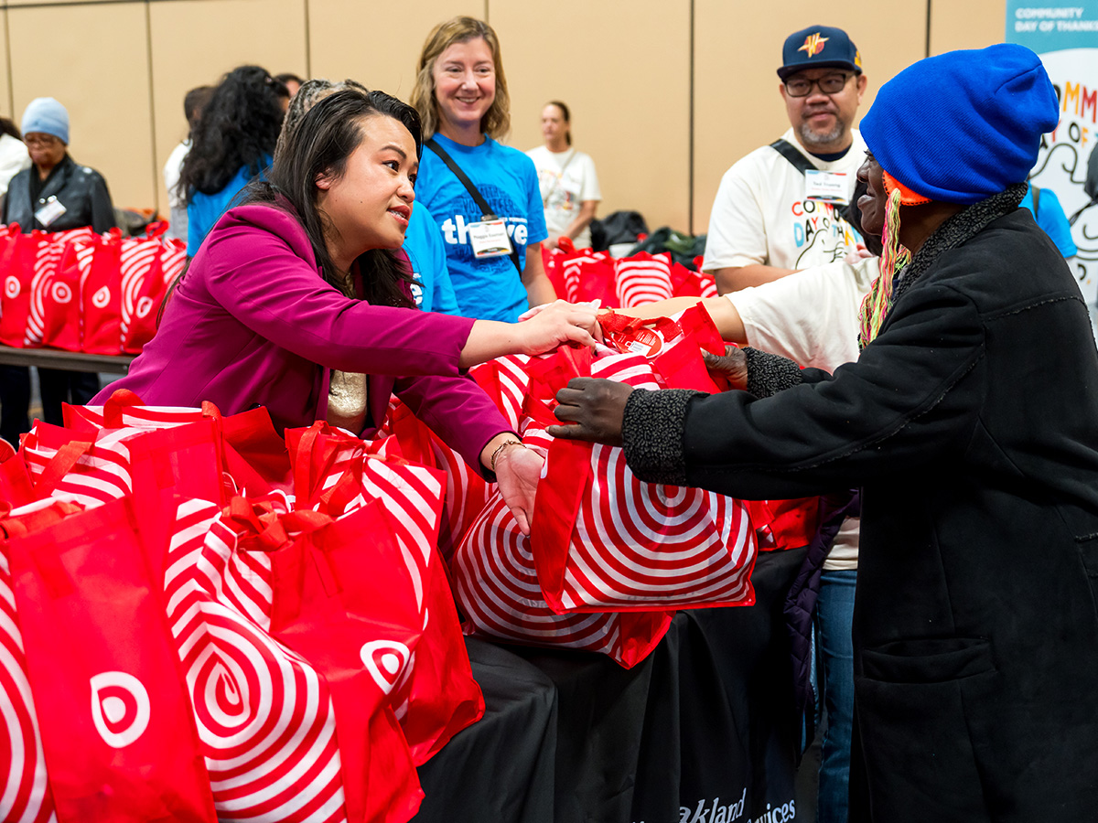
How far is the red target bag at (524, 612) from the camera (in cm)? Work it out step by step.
Edge pixels: (463, 537), (643, 660)
True span ~ 30.9 cm
Apparent span = sqrt((643 - 463)**2 + (660 - 537)**2) = 218 px
Focal length ~ 1050 px
Depth = focal length * true span / apparent span = 1050 * 30.9 / 218 = 148.8 cm
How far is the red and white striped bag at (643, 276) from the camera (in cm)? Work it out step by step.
Edge pixels: (615, 281), (671, 281)
True span ~ 17.0 cm
Apparent span = 671 - 615 = 56 px
Depth = focal length * true span / apparent span = 1050 * 17.0 / 56 = 318.8 cm
